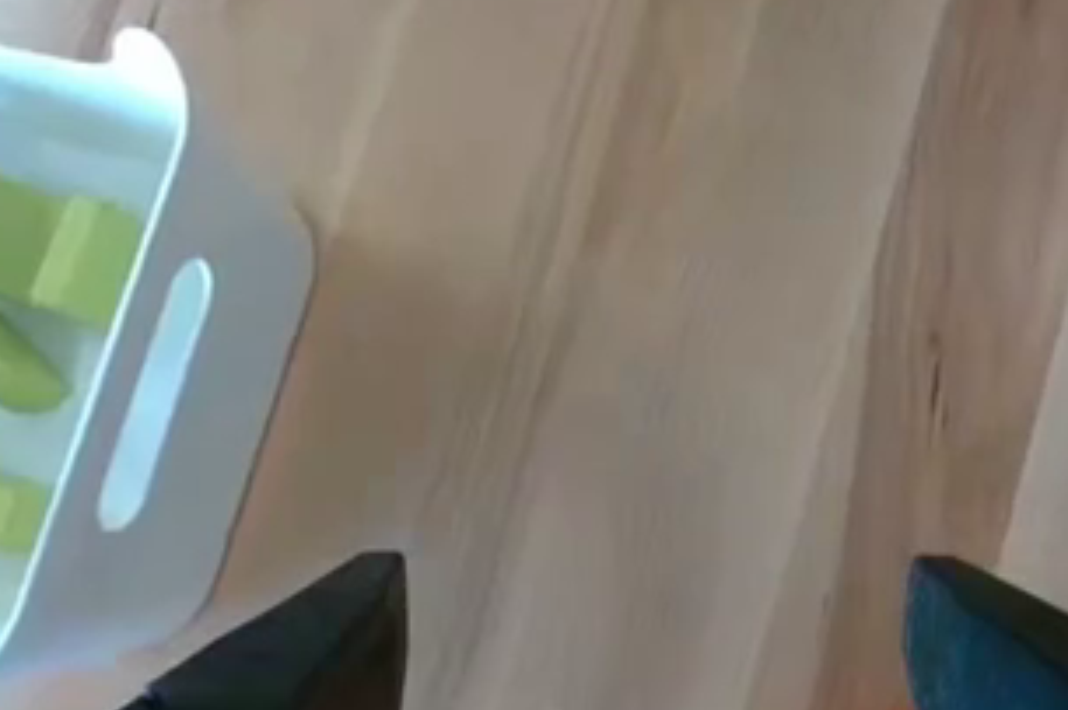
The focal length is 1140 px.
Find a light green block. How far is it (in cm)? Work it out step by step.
Location: (99, 232)
Opposite edges: (67, 316), (110, 205)
Apparent span = sqrt((110 - 67)^2 + (316 - 205)^2) = 119 px
Physical span: about 2.9 cm
Distance = focal length * physical span / apparent span = 1140 * 2.9 / 119 = 27.8 cm
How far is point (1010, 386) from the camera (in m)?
0.258
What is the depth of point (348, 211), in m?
0.299
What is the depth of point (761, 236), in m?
0.276
